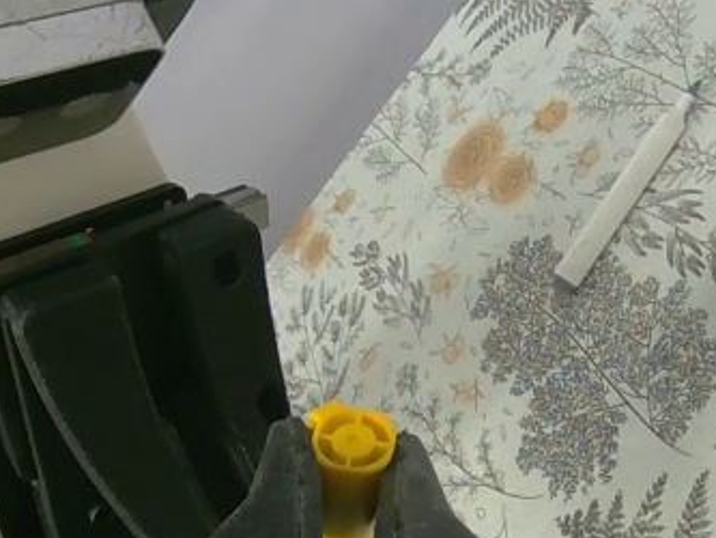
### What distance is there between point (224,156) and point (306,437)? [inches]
22.0

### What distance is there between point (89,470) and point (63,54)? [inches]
3.2

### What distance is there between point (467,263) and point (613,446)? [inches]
5.9

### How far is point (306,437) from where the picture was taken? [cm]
13.5

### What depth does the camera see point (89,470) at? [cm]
18.6

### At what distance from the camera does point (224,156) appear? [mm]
677

